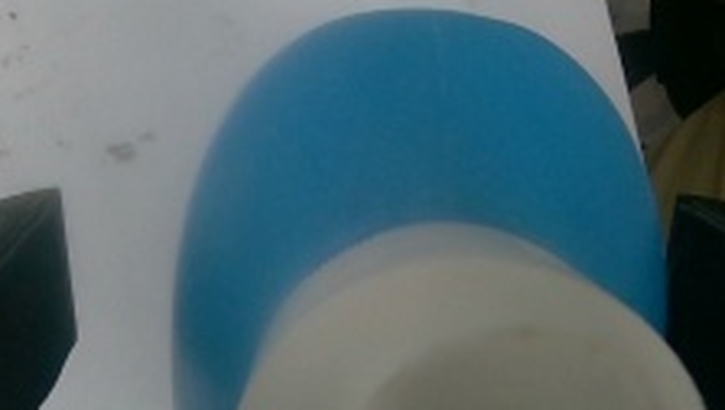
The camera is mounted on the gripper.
[INFO] distance from the surface at (11, 47) to the surface at (710, 11): 42.0 cm
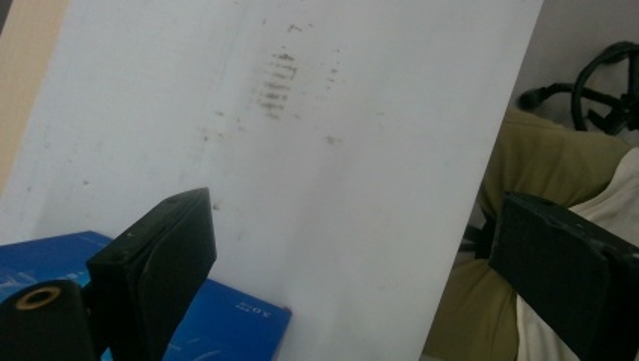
[INFO] distance from the surface at (142, 206) to the surface at (269, 269): 15.9 cm
